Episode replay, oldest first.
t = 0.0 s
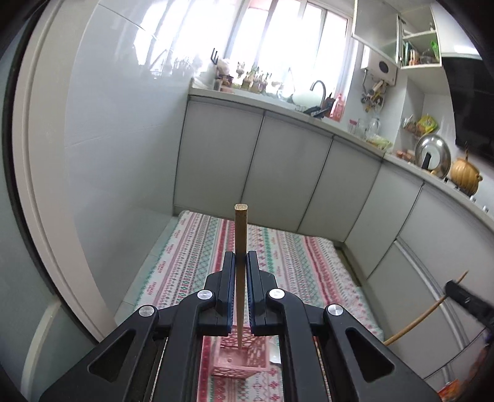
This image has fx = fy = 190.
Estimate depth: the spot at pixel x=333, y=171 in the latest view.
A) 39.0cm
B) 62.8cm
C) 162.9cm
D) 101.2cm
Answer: D
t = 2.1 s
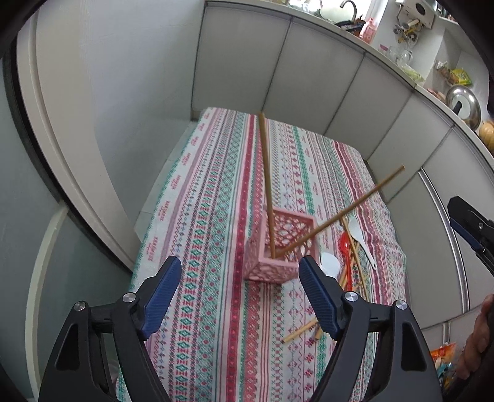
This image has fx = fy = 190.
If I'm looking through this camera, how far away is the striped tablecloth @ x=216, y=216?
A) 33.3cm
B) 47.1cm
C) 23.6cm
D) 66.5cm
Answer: A
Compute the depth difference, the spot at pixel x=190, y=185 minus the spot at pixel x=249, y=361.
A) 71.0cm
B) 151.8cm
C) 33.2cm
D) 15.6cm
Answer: D
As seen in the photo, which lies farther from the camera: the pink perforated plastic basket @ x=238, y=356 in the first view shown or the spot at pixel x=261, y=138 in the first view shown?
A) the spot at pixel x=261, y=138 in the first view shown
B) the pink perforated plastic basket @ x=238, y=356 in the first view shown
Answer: A
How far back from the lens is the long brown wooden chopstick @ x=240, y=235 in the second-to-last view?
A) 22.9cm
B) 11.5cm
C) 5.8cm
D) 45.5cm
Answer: B
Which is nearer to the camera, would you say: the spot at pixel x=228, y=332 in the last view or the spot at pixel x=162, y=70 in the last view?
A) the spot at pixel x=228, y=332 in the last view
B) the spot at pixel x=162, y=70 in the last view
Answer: A
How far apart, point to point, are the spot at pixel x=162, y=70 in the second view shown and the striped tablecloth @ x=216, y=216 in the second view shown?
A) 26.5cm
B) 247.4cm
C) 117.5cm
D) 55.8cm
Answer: D
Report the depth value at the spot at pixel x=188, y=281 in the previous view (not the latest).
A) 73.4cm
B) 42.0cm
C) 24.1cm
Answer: B
